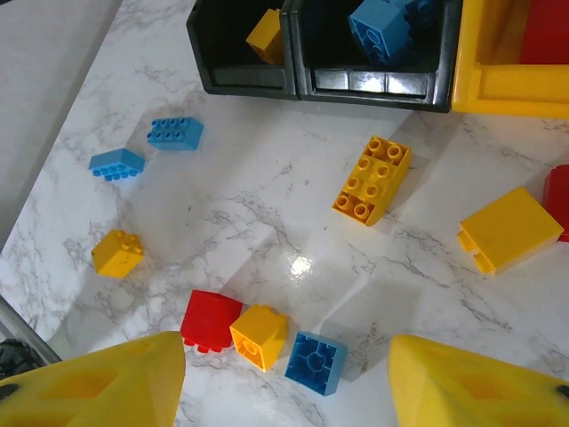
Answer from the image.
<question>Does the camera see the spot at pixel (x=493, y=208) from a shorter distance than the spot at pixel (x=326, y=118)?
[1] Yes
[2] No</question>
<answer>[1]</answer>
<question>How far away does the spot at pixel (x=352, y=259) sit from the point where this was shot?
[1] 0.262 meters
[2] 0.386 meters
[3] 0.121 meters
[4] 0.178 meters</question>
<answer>[1]</answer>
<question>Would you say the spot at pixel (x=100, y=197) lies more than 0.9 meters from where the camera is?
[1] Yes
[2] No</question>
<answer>[2]</answer>
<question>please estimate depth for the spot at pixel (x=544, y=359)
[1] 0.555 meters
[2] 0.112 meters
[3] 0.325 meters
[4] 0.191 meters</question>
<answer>[4]</answer>
